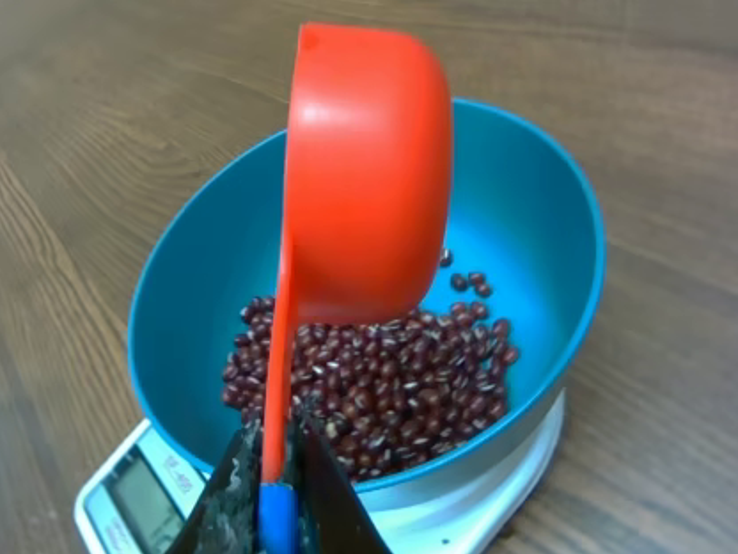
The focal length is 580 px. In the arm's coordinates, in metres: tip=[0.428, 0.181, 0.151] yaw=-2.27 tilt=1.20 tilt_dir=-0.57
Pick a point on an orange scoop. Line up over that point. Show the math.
Orange scoop: pixel (366, 187)
Spot straight below the gripper: below the picture
Error right in the picture ≈ 0.021 m
Error up in the picture ≈ 0.033 m
Picture right, in the arm's axes = (cos(yaw), sin(yaw)) = (cos(-2.27), sin(-2.27)) = (-0.644, -0.765)
Picture up, in the arm's axes = (-sin(yaw), cos(yaw)) = (0.765, -0.644)
Move = error right × picture right + error up × picture up = 0.021 × (-0.644, -0.765) + 0.033 × (0.765, -0.644) = (0.012, -0.037) m
Goal = tip + move = (0.428, 0.181) + (0.012, -0.037) = (0.440, 0.144) m
Distance to move = √(0.012² + (-0.037)²) = 0.039 m
Lined up already (within 0.02 m)? 0.039 ≥ 0.02, so no
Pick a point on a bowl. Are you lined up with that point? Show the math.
Bowl: pixel (524, 235)
Spot straight below the gripper: below the picture
Error right in the picture ≈ 0.063 m
Error up in the picture ≈ 0.121 m
Picture right, in the arm's axes = (cos(yaw), sin(yaw)) = (cos(-2.27), sin(-2.27)) = (-0.644, -0.765)
Picture up, in the arm's axes = (-sin(yaw), cos(yaw)) = (0.765, -0.644)
Move = error right × picture right + error up × picture up = 0.063 × (-0.644, -0.765) + 0.121 × (0.765, -0.644) = (0.052, -0.126) m
Goal = tip + move = (0.428, 0.181) + (0.052, -0.126) = (0.480, 0.055) m
Distance to move = √(0.052² + (-0.126)²) = 0.136 m
Lined up (within 0.02 m)? 0.136 ≥ 0.02, so no
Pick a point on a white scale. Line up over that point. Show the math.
White scale: pixel (139, 498)
Spot straight below the gripper: below the picture
Error right in the picture ≈ -0.126 m
Error up in the picture ≈ 0.058 m
Picture right, in the arm's axes = (cos(yaw), sin(yaw)) = (cos(-2.27), sin(-2.27)) = (-0.644, -0.765)
Picture up, in the arm's axes = (-sin(yaw), cos(yaw)) = (0.765, -0.644)
Move = error right × picture right + error up × picture up = -0.126 × (-0.644, -0.765) + 0.058 × (0.765, -0.644) = (0.126, 0.059) m
Goal = tip + move = (0.428, 0.181) + (0.126, 0.059) = (0.554, 0.240) m
Distance to move = √(0.126² + 0.059²) = 0.139 m
Lined up already (within 0.02 m)? 0.139 ≥ 0.02, so no
